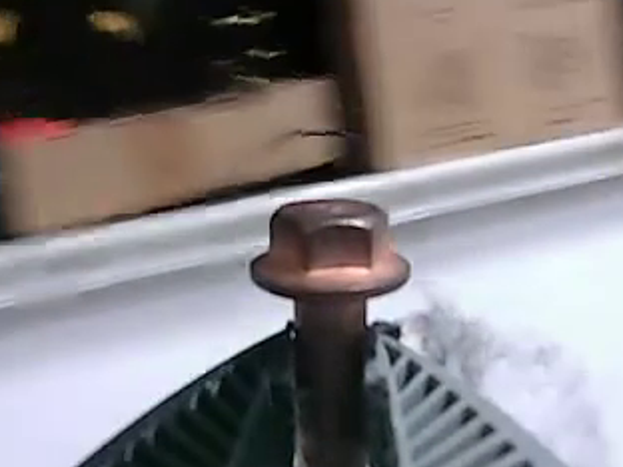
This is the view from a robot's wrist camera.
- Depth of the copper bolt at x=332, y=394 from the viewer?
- Approximately 4.9 inches
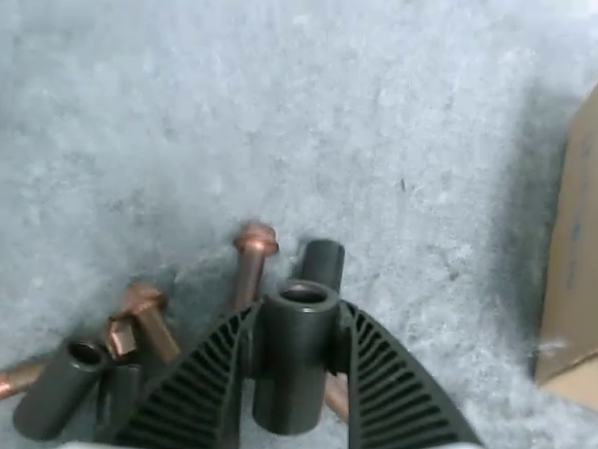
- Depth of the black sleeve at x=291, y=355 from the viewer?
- Approximately 4.6 inches
